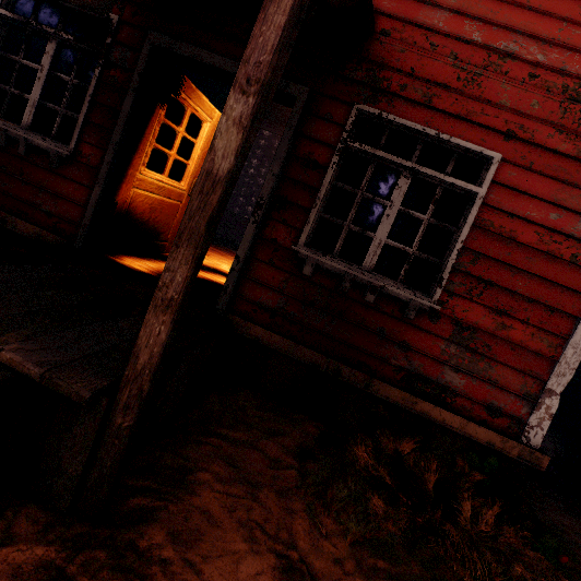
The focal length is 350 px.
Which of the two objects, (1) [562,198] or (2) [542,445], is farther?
(2) [542,445]

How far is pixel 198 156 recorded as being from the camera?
4879 millimetres

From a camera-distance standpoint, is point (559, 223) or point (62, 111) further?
point (62, 111)

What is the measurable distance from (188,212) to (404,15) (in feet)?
9.82

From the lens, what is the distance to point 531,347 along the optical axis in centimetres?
310

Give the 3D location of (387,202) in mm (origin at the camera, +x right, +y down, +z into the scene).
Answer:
(933, -856, 3263)

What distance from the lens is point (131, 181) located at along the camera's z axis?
3.88 m

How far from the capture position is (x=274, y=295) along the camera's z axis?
3.51 metres

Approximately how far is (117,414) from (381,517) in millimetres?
1878

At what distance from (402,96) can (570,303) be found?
2.42 meters

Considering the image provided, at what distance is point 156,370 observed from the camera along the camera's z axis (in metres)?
1.78

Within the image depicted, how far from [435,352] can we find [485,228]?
1.23m

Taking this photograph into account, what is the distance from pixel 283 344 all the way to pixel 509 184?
2558mm

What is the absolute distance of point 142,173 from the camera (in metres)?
3.97

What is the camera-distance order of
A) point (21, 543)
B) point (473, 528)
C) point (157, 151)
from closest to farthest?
point (21, 543) → point (473, 528) → point (157, 151)

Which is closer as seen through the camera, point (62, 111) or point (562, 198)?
point (562, 198)

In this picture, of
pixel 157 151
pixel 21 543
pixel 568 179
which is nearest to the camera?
pixel 21 543

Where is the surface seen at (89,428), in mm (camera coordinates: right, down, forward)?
(-969, 658, 1796)

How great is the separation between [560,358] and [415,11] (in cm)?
343

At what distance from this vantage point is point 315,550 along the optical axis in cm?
214

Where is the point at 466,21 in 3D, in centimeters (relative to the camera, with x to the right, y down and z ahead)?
(160, -245, 293)

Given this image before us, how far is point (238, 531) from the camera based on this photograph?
209cm

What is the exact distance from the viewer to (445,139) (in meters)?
3.03
